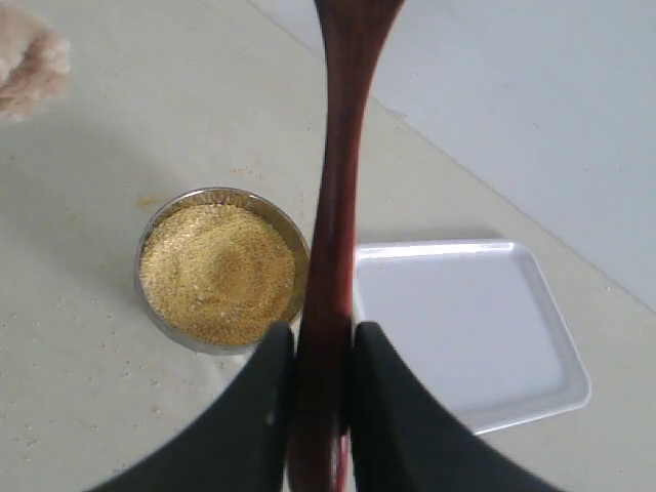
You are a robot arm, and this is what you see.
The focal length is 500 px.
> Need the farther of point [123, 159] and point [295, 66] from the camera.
point [295, 66]
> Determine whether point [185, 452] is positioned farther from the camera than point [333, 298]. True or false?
false
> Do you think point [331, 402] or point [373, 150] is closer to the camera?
point [331, 402]
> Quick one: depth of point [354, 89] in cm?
11.5 cm
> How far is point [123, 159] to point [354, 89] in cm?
41.7 cm
